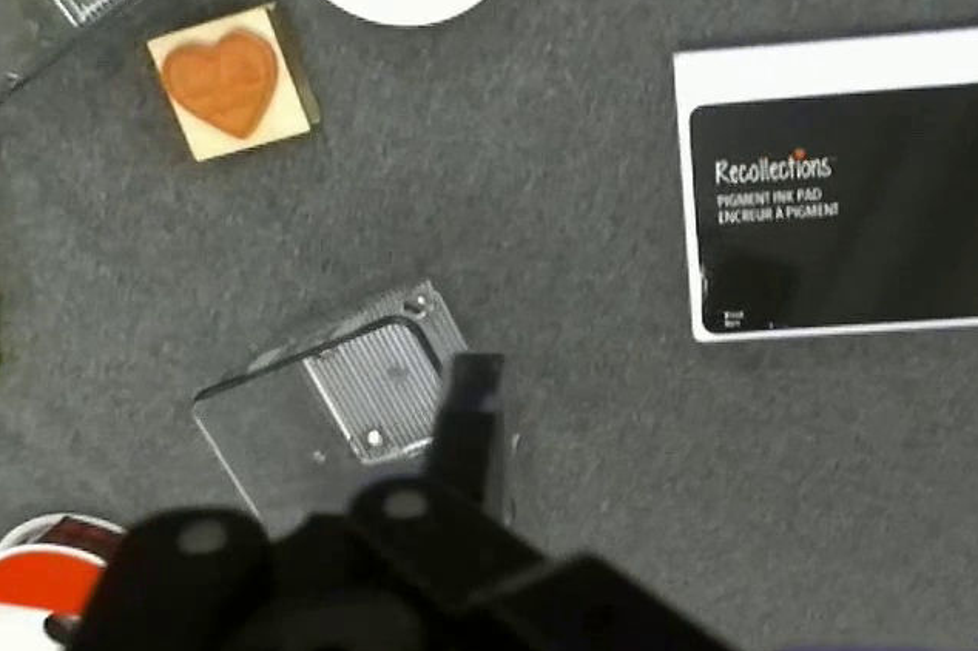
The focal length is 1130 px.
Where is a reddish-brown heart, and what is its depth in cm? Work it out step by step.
Location: (221, 77)
Opposite edges: (178, 48), (271, 100)
Size in pixels = sqrt((271 - 178)^2 + (100 - 48)^2) = 107 px
True size: about 4.0 cm
Depth = focal length * true size / size in pixels = 1130 * 4.0 / 107 = 42.2 cm
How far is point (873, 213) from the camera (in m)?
0.472
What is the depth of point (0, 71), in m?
0.477
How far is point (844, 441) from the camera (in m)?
0.523
